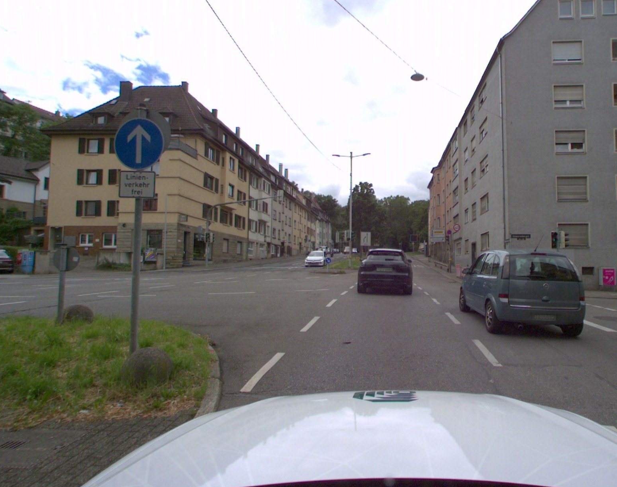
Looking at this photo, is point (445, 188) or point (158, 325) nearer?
point (158, 325)

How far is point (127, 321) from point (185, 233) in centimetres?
3129

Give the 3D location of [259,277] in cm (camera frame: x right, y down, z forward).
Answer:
(-255, 189, 2237)

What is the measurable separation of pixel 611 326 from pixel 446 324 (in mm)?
3628

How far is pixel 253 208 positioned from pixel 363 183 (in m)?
15.4

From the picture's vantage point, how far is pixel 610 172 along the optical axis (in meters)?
19.1

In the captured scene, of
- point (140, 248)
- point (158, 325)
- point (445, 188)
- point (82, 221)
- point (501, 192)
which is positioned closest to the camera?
point (158, 325)

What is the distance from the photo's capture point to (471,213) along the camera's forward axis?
30.1 meters

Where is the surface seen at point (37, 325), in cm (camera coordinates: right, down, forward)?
(-406, 125, 680)

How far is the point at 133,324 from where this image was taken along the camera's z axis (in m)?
7.28

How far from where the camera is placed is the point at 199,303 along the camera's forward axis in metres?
10.8

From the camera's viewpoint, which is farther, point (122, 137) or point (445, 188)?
point (445, 188)

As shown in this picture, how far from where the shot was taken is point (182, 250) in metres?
36.2

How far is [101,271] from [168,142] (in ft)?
103

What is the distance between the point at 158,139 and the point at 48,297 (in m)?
9.51

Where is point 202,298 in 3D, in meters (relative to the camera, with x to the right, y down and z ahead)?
(-2.90, 1.55, 11.68)

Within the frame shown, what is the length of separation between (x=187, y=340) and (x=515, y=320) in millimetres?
5127

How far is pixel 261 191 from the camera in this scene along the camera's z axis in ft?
182

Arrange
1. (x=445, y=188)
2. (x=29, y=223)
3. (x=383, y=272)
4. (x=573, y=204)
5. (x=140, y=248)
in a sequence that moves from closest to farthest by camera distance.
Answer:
(x=383, y=272)
(x=573, y=204)
(x=140, y=248)
(x=445, y=188)
(x=29, y=223)

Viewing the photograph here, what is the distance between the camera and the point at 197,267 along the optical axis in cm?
3671

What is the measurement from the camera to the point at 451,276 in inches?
1070

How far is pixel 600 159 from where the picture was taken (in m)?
19.3
